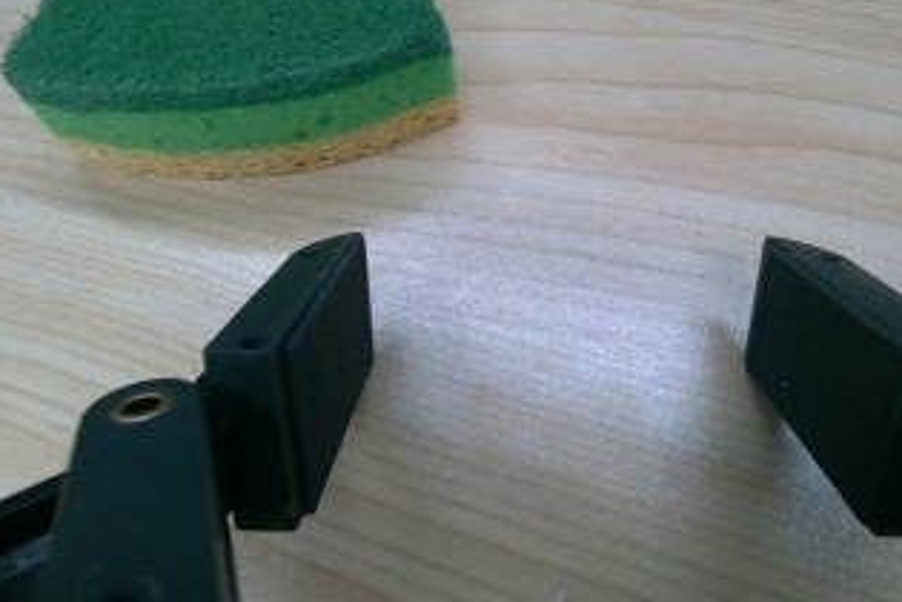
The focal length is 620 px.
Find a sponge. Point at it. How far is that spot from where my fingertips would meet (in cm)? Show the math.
Where the fingertips would meet: pixel (557, 305), depth ~ 11.2 cm
Sponge: pixel (239, 30), depth ~ 10.6 cm
Forward = object depth - fingertip depth = 10.6 - 11.2 = -0.6 cm
Right of the fingertips ~ -5.5 cm
Down from the fingertips ~ -4.8 cm
Straight-line distance = sqrt(forward**2 + right**2 + down**2) = sqrt((-0.6)**2 + (-5.5)**2 + (-4.8)**2) = 7.3 cm
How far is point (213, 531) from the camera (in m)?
0.048
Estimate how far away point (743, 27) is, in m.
0.146
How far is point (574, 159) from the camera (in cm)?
12.8
